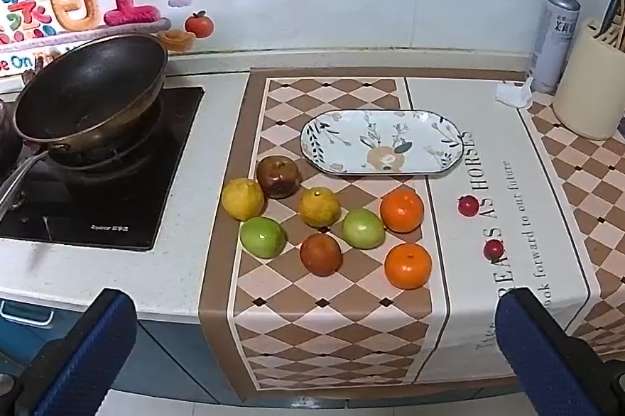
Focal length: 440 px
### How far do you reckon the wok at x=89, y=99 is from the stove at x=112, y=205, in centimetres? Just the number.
25.0

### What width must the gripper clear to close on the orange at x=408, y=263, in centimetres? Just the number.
6.6

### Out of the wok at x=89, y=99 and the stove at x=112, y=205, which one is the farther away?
wok

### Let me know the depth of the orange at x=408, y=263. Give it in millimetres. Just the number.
558

